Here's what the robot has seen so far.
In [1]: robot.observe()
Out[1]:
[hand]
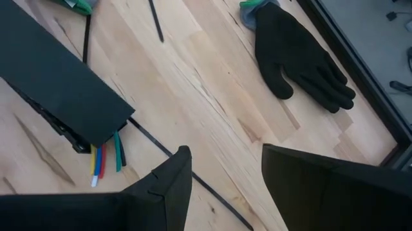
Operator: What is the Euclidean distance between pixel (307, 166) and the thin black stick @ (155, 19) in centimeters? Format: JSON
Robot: {"answer_cm": 28.4}
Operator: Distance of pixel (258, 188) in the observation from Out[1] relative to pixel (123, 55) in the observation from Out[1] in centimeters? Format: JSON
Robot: {"answer_cm": 24.5}
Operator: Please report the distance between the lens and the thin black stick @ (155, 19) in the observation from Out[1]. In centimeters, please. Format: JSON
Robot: {"answer_cm": 28.5}
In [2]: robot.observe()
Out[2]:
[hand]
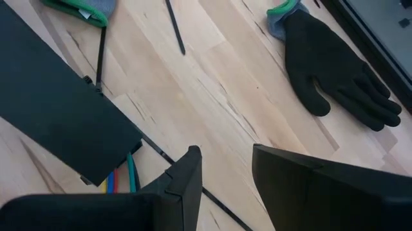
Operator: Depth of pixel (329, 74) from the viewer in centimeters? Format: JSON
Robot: {"answer_cm": 27.6}
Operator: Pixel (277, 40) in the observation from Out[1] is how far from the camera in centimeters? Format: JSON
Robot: {"answer_cm": 31.0}
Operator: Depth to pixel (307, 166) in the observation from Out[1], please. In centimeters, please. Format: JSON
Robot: {"answer_cm": 7.0}
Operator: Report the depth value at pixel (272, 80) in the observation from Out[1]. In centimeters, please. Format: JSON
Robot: {"answer_cm": 30.2}
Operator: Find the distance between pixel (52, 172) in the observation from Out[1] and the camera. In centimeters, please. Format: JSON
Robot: {"answer_cm": 21.8}
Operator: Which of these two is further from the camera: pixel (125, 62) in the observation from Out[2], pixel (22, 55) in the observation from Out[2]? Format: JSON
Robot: {"answer": "pixel (125, 62) in the observation from Out[2]"}
